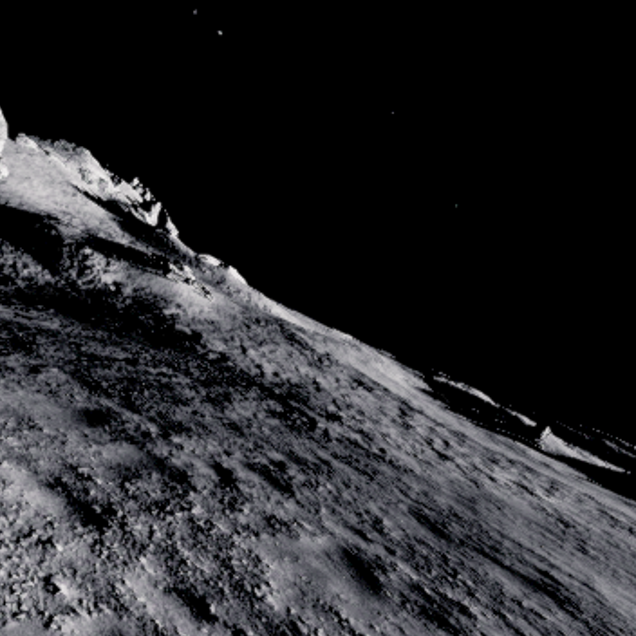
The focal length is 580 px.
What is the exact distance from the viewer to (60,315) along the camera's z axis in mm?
22216

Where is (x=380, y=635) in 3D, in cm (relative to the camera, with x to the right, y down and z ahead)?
(47, 261, 523)

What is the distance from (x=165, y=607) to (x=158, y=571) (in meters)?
0.55

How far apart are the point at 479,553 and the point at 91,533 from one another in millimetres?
7039

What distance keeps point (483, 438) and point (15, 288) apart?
34478 millimetres

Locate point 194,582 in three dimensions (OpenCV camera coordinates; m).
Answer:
(-0.99, 2.03, 4.63)

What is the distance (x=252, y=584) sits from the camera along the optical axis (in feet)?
16.6

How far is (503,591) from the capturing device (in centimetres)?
832

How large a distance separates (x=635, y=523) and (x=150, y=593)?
28.4 metres

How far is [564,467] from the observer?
184 feet

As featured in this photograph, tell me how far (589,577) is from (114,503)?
9816 mm

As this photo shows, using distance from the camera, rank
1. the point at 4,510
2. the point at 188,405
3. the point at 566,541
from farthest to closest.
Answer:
the point at 566,541 > the point at 188,405 > the point at 4,510

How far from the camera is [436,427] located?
33767 millimetres

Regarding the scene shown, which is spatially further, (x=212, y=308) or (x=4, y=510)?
(x=212, y=308)

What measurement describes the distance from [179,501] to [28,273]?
27726 mm

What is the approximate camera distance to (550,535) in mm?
14724

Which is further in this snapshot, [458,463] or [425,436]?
[425,436]

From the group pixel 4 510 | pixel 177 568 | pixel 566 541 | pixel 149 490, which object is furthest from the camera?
pixel 566 541

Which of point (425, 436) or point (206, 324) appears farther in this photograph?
point (206, 324)

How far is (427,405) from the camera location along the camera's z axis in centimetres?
4979

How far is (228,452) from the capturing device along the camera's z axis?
30.9 feet

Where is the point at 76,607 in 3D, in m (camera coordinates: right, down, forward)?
(-1.44, 1.69, 3.45)

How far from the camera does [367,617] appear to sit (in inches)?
216
